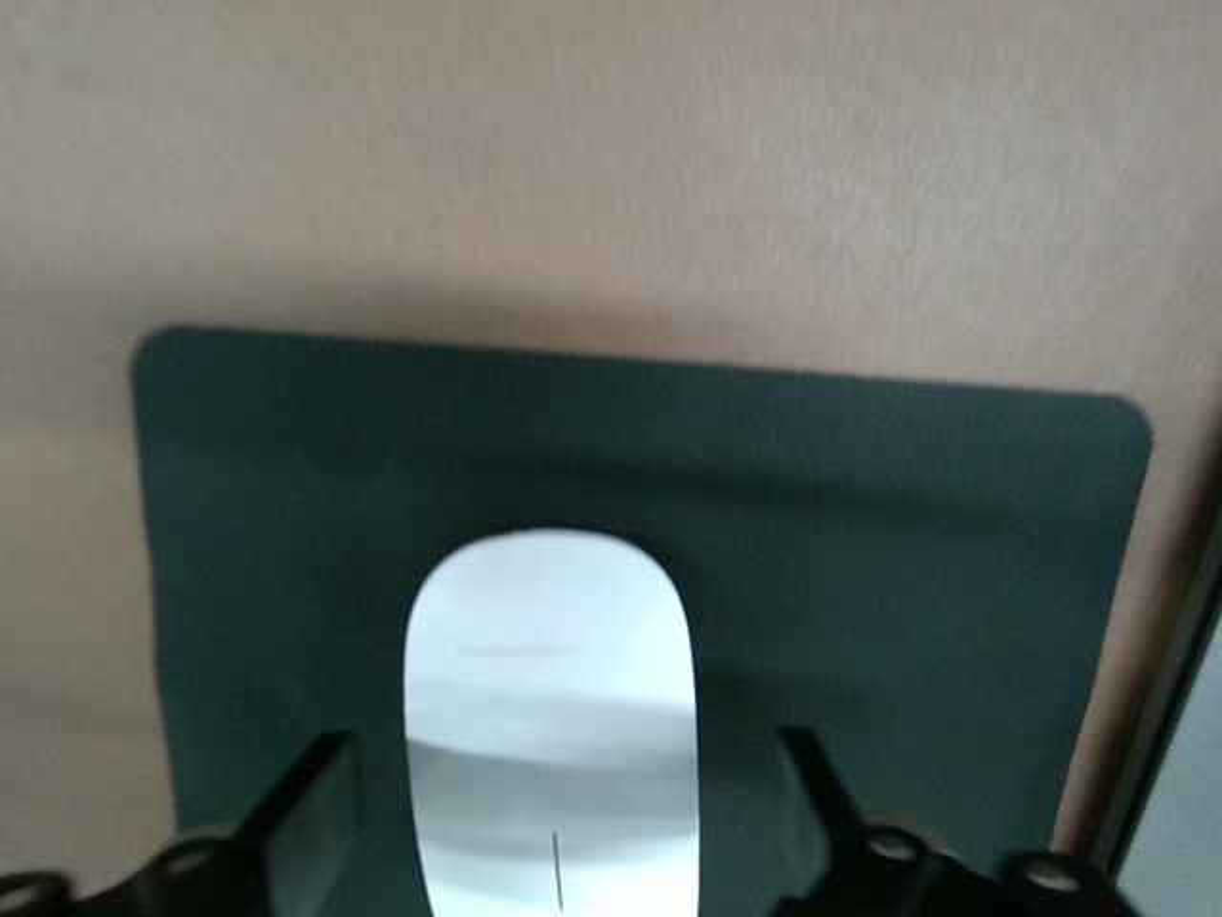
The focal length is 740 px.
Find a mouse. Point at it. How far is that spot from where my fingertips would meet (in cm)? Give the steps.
Where the fingertips would meet: at (570, 746), depth: about 16.4 cm
Mouse: at (550, 711), depth: about 14.7 cm
Ahead = object depth - fingertip depth = 14.7 - 16.4 = -1.7 cm
Right of the fingertips: about -0.3 cm
Down from the fingertips: about -1.4 cm
Straight-line distance = sqrt(ahead^2 + right^2 + down^2) = sqrt((-1.7)^2 + (-0.3)^2 + (-1.4)^2) = 2.2 cm
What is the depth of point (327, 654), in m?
0.162
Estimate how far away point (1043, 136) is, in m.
0.132
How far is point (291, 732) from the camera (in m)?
0.168
